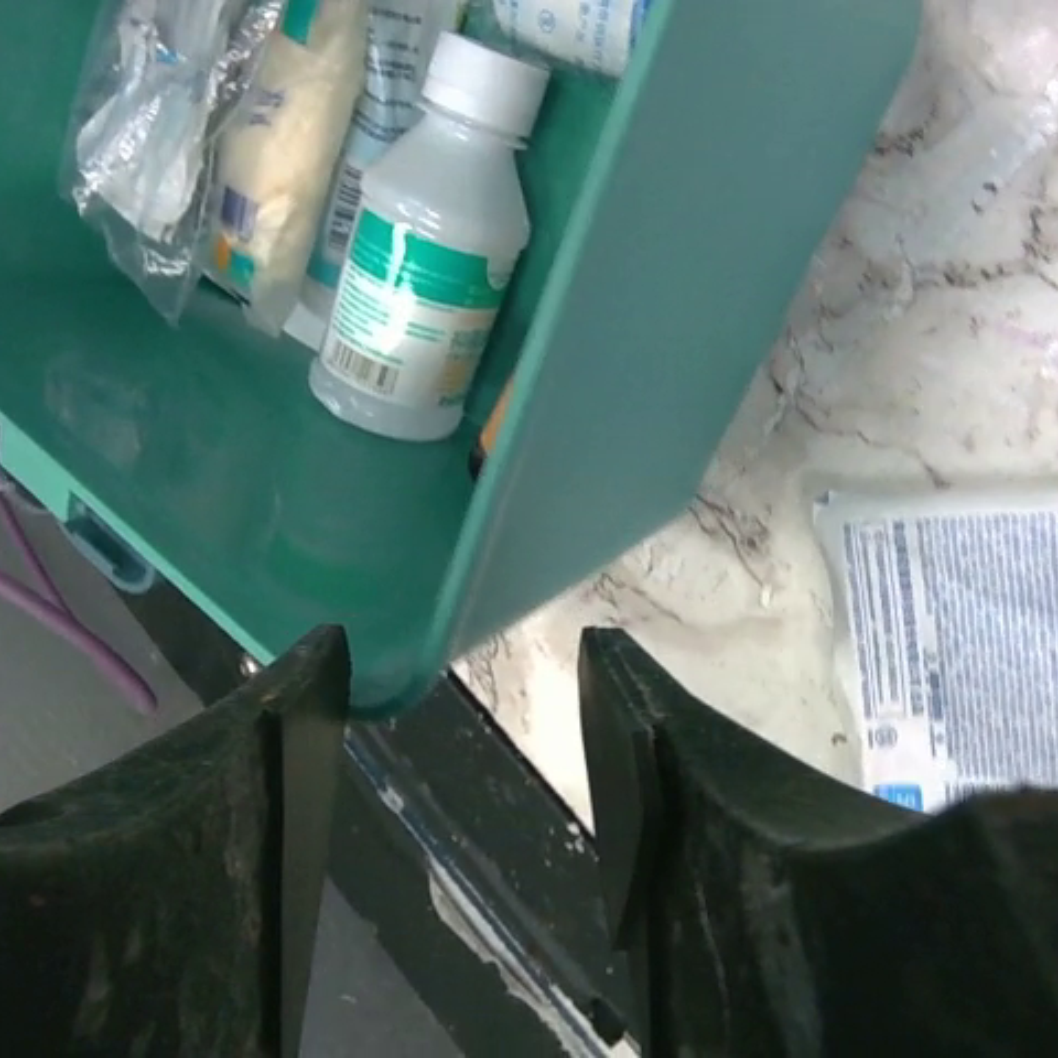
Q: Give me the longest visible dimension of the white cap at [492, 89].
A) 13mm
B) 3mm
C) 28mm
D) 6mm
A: C
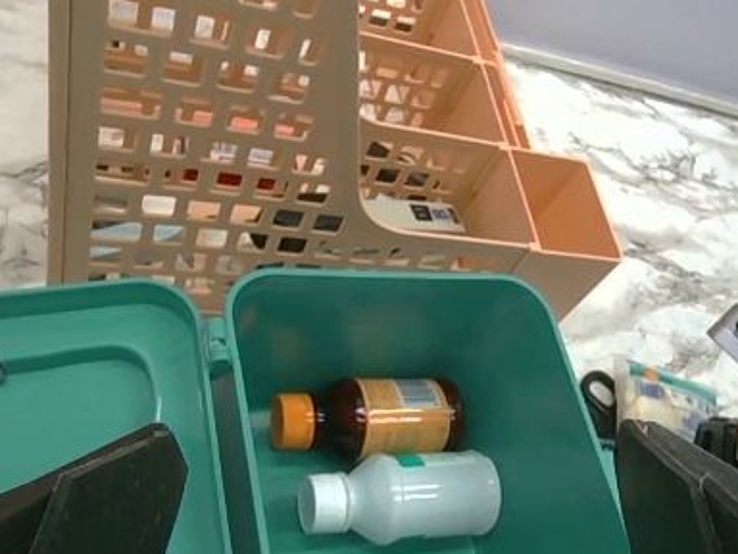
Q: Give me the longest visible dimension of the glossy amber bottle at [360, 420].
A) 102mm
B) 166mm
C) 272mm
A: A
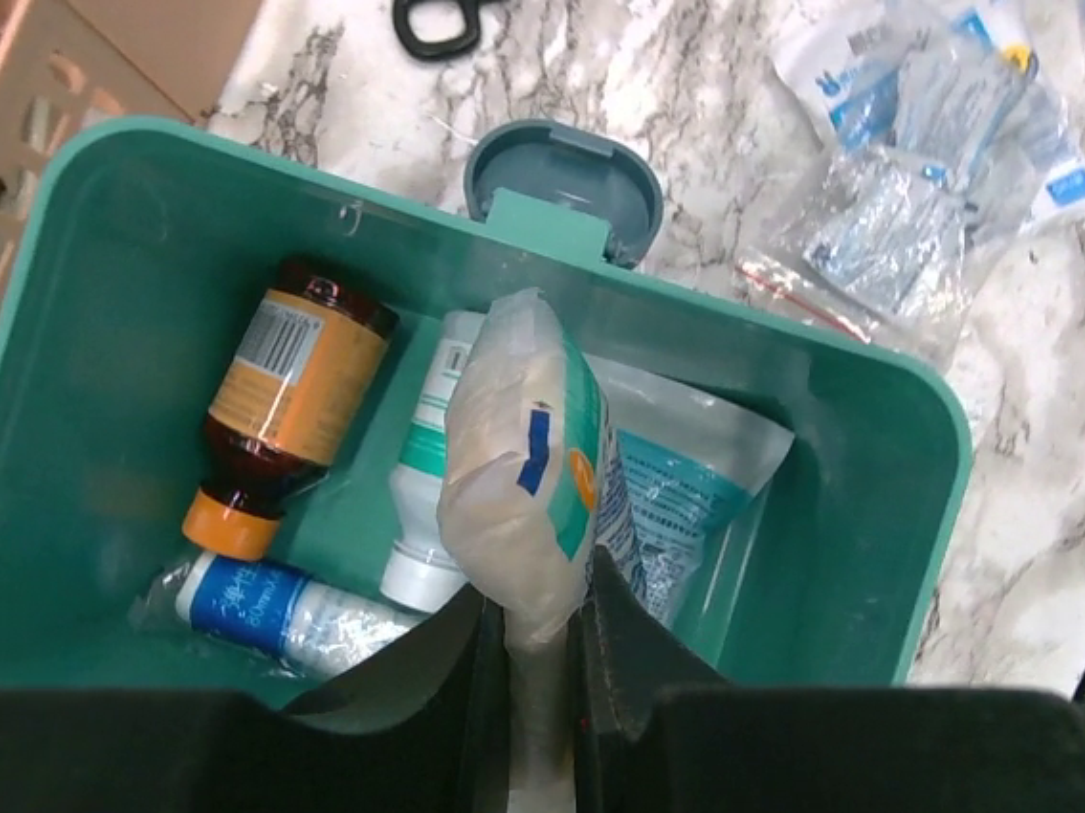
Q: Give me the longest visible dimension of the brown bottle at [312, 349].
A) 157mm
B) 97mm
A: B
